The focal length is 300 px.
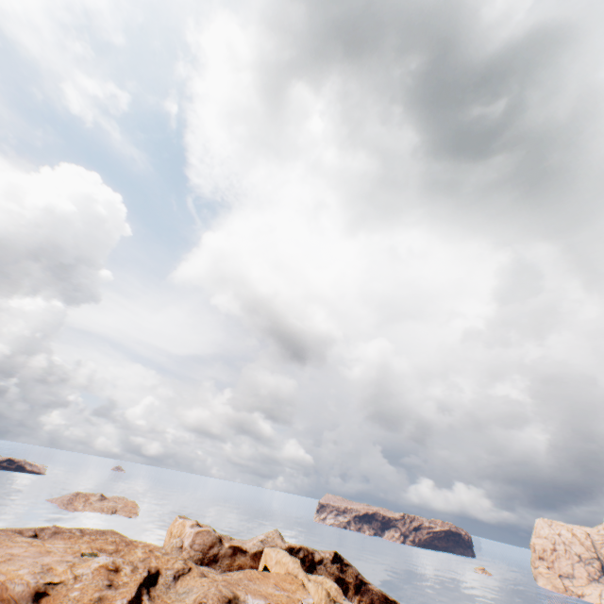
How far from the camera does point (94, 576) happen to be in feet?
99.0

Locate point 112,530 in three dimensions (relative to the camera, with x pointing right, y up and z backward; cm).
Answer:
(-3581, -4331, -5716)

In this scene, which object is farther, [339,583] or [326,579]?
[339,583]

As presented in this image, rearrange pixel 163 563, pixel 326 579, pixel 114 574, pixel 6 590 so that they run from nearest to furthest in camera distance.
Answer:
pixel 6 590
pixel 114 574
pixel 163 563
pixel 326 579

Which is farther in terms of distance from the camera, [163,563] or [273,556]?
[273,556]

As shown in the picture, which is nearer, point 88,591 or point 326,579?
point 88,591

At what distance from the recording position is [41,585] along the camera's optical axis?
27203mm

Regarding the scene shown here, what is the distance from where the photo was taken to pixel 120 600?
2723 cm

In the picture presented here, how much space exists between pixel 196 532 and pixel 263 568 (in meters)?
14.7

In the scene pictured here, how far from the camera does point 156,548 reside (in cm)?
5672

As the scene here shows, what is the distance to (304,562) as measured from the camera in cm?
6350

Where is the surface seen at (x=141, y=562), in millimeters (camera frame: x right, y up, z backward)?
(-18532, -30053, -34781)

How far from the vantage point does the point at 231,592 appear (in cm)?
3053

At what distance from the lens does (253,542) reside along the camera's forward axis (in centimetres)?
6275

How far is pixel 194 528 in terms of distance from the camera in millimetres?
58125

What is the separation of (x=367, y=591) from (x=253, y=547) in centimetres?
2897

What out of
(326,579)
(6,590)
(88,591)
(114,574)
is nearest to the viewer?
(6,590)

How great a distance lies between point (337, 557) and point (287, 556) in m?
19.6

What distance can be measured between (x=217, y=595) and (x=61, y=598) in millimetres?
13412

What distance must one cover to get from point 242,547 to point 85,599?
3935cm

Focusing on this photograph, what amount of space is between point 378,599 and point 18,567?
70221 millimetres

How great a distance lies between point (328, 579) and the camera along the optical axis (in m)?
53.6

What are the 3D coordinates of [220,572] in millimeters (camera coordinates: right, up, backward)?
(-13558, -44906, -50156)
